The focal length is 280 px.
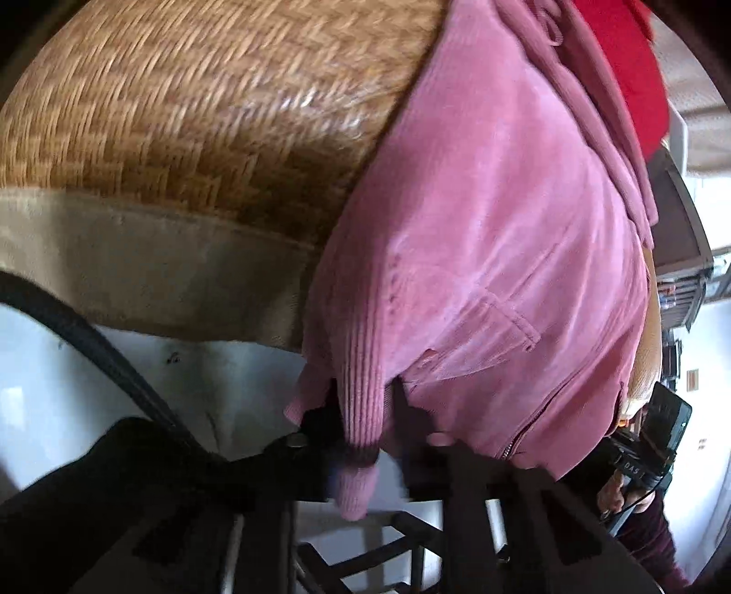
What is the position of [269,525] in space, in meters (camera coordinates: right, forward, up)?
(-0.021, 0.046, -0.045)

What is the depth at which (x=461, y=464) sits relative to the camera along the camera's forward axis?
0.213ft

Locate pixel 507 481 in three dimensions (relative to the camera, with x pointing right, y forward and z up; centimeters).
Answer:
(4.0, 6.1, -4.6)

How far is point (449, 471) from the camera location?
63mm

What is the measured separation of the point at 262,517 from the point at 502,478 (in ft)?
0.205

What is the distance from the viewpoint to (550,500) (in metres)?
0.051

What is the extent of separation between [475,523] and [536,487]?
0.023m

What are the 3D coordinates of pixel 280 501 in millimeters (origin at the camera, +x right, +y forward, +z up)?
(-20, 53, -44)

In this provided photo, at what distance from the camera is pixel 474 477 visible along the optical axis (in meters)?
0.060

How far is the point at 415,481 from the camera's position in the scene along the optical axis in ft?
0.218

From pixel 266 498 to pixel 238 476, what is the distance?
1.1cm

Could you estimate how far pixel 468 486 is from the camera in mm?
57

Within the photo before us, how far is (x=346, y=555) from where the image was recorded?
22.1 centimetres

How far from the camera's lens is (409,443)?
0.076m

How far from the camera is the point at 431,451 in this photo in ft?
0.238

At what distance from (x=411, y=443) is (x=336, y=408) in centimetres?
2.9
